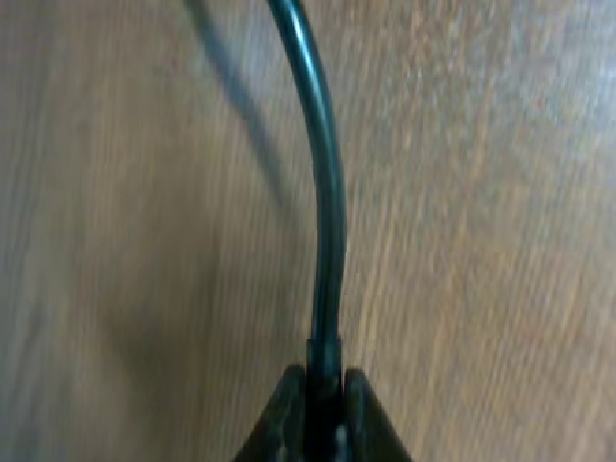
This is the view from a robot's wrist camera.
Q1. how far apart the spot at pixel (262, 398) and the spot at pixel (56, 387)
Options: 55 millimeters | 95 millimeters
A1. 95 millimeters

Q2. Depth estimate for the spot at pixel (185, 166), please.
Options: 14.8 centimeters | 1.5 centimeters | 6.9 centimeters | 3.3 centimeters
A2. 14.8 centimeters

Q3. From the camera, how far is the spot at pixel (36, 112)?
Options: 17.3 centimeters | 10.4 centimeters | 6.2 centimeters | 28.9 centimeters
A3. 17.3 centimeters

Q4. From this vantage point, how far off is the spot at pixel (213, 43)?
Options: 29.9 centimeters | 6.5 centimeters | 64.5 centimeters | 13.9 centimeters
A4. 13.9 centimeters

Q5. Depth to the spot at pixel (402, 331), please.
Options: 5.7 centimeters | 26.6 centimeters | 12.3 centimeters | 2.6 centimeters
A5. 12.3 centimeters

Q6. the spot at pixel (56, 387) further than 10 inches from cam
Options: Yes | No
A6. No

